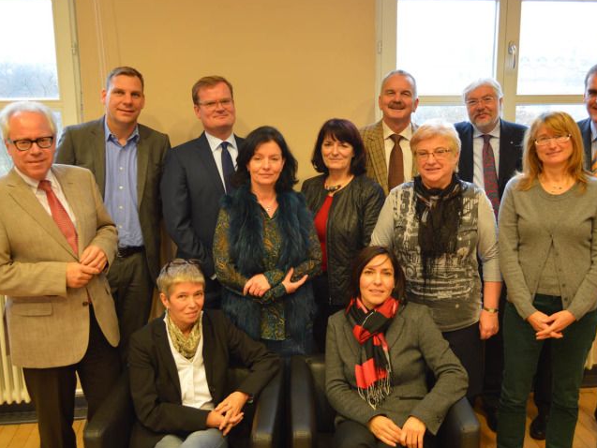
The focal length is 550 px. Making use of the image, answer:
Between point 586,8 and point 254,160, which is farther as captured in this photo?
point 586,8

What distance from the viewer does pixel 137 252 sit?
110 inches

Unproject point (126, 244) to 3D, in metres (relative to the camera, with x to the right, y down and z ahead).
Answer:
(-0.84, 0.10, 2.76)

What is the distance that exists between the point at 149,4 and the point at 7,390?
2.27 meters

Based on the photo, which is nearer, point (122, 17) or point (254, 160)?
point (254, 160)

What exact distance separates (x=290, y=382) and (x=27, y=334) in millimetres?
1030

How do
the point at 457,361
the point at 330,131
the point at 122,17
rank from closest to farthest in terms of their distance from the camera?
1. the point at 457,361
2. the point at 330,131
3. the point at 122,17

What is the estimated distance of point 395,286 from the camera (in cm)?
212

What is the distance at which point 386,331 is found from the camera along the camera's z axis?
2107 mm

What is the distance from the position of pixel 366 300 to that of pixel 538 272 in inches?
27.7

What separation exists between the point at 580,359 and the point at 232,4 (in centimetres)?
245

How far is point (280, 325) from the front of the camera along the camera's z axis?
2.36 m

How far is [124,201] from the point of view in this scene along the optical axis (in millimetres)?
2717

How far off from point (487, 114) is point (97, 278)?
2.00 meters

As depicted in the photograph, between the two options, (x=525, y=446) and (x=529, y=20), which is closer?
(x=525, y=446)

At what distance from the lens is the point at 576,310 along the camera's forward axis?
211 centimetres

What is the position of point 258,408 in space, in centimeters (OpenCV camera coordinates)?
(-15, 67, 203)

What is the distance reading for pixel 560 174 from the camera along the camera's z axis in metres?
2.16

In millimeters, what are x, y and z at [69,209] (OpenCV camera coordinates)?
(-902, -58, 2223)

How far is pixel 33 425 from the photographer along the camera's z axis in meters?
3.20

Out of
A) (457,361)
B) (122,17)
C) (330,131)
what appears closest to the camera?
(457,361)

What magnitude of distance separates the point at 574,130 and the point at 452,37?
1442 millimetres

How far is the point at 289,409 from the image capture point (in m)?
2.14
